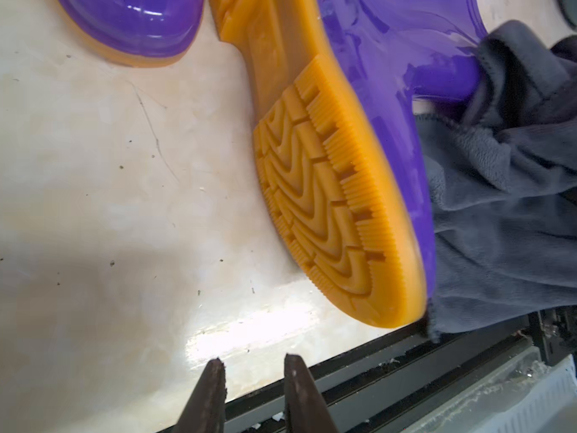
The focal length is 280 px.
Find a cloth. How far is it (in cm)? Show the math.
Location: (553, 129)
Edges: (530, 30), (546, 308)
Span in the image = sqrt((546 - 530)**2 + (308 - 30)**2) = 278 px
True span ~ 19.5 cm
Distance = focal length * true span / span in the image = 280 * 19.5 / 278 = 19.6 cm
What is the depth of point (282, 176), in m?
0.16
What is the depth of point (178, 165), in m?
0.17
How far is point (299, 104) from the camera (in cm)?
13.5
